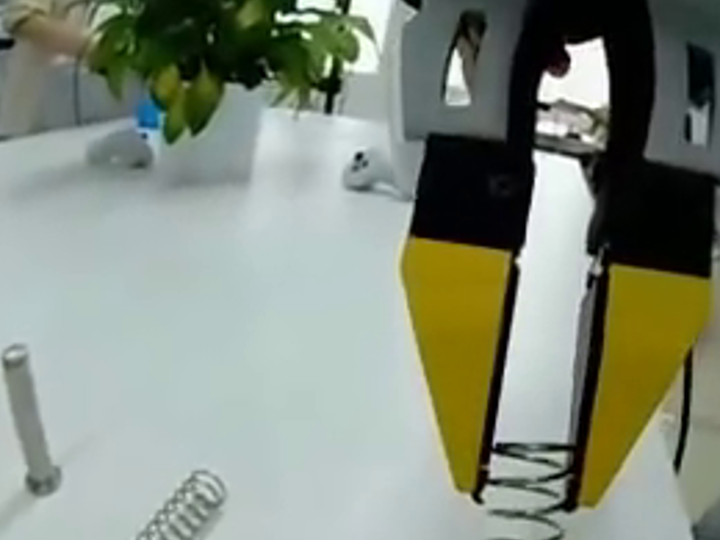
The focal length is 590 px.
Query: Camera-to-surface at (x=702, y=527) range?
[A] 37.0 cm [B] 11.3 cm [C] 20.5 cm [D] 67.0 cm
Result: [C]
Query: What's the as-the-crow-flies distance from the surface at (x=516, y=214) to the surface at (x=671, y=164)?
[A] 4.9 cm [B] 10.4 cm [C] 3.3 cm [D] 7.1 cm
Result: [C]
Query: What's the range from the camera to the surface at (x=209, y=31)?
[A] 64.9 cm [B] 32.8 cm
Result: [A]
